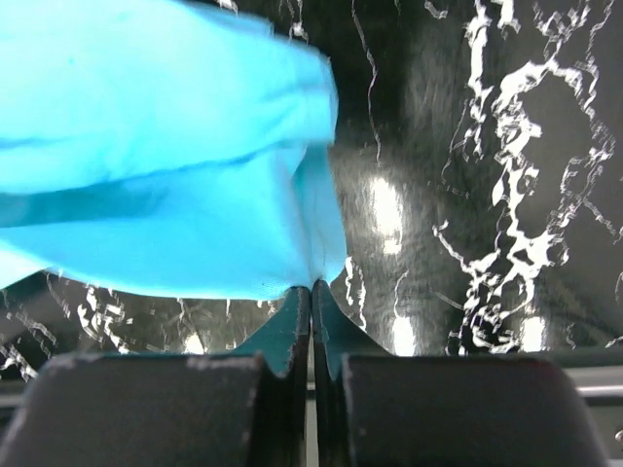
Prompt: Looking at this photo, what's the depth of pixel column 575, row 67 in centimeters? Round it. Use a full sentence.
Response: The depth of pixel column 575, row 67 is 21 centimetres.

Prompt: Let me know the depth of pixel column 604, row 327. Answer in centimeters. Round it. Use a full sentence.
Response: Measured from the camera, pixel column 604, row 327 is 29 centimetres away.

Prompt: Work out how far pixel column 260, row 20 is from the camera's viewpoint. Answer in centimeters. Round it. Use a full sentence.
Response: Pixel column 260, row 20 has a depth from the camera of 22 centimetres.

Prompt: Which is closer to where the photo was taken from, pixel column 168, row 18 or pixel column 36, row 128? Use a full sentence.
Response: Of pixel column 168, row 18 and pixel column 36, row 128, the one in front from the camera's view is pixel column 168, row 18.

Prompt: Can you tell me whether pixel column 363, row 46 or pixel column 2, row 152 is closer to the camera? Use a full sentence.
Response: Out of pixel column 363, row 46 and pixel column 2, row 152, closest to the camera is pixel column 363, row 46.

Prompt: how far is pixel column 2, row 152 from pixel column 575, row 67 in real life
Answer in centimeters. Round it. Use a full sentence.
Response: The distance from pixel column 575, row 67 to pixel column 2, row 152 is 37 centimetres.

